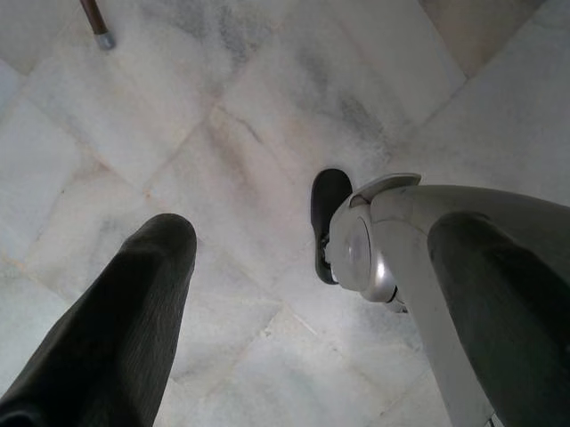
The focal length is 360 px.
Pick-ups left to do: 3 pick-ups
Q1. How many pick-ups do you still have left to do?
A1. I have 3 pick-ups left to do.

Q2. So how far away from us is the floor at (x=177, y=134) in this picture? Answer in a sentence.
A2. Its depth is about 0.598 m.

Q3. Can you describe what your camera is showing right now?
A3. The camera looks down at a pale, marble-like tiled floor, with two dark gripper fingers at the edges, a grey robot-like part with a black piece beside it, and the tip of a brown stick at the top left.

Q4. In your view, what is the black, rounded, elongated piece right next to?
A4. It is right next to the grey robot-like part with a round joint.

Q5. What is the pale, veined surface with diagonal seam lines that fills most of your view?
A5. A tiled marble-look floor

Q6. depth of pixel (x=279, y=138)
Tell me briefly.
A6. Looks like 0.598 m.

